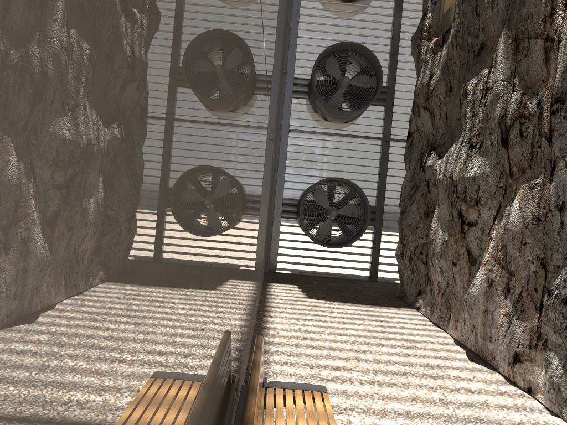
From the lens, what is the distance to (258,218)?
408cm

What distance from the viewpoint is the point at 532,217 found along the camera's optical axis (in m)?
5.20

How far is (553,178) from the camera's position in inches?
192

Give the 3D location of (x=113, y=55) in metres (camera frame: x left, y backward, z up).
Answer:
(0.14, -0.41, 0.13)

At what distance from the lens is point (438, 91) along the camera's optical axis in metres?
8.64

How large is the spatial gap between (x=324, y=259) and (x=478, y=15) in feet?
22.1

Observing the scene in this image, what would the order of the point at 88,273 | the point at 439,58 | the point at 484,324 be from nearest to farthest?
the point at 88,273 → the point at 484,324 → the point at 439,58

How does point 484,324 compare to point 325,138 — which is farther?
point 325,138

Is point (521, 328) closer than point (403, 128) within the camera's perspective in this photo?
Yes

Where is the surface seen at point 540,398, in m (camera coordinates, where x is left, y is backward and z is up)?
(-2.49, -4.75, -1.80)

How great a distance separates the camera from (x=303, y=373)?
4.98 metres

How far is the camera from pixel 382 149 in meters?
12.4

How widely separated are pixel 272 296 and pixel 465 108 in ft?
15.1

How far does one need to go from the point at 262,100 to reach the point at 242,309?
1.27 m

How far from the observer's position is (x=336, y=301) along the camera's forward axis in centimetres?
911

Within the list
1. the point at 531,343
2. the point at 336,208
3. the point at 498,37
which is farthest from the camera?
the point at 336,208

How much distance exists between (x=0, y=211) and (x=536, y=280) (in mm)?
5686

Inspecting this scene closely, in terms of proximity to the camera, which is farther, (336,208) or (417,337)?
(336,208)

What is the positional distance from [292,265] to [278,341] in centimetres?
644

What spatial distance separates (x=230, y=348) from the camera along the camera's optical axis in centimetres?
216

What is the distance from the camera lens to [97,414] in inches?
17.9

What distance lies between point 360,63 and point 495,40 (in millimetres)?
4927

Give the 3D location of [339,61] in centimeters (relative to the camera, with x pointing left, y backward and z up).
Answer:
(-139, -1217, 374)
